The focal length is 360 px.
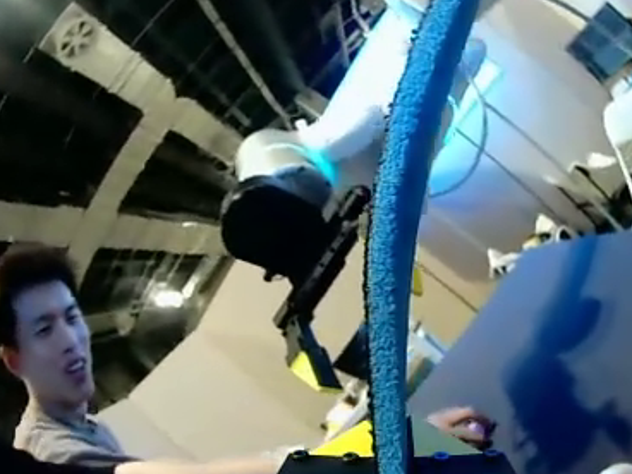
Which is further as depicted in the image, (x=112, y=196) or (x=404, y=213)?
(x=112, y=196)

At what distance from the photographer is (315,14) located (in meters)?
4.61

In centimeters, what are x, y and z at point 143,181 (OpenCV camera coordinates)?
(-239.0, -79.6, 455.4)

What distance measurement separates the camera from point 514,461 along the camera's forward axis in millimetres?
338

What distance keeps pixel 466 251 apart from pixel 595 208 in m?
0.84

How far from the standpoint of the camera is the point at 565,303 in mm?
501

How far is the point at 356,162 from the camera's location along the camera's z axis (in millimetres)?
431

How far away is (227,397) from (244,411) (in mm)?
160

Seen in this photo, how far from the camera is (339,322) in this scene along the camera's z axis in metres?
2.35

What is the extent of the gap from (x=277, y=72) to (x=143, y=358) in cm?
501.0

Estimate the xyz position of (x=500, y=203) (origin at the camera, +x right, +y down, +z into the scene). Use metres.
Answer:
(1.070, -0.219, 1.937)

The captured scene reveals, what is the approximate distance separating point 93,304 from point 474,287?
5.34 m

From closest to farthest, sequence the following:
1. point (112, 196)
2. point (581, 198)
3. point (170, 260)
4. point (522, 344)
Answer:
1. point (522, 344)
2. point (581, 198)
3. point (112, 196)
4. point (170, 260)

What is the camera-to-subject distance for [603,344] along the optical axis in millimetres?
337

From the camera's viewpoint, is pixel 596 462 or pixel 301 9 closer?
pixel 596 462

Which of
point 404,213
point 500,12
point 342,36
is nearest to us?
point 404,213

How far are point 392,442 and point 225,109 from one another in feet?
17.44

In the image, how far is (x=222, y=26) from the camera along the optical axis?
12.502 feet

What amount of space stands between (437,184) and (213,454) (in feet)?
7.59

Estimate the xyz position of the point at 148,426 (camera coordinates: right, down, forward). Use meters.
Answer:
(-1.247, 1.241, 2.103)

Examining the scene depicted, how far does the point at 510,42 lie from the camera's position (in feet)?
6.43

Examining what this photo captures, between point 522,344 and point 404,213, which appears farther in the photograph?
point 522,344

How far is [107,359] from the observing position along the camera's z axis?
17.113ft
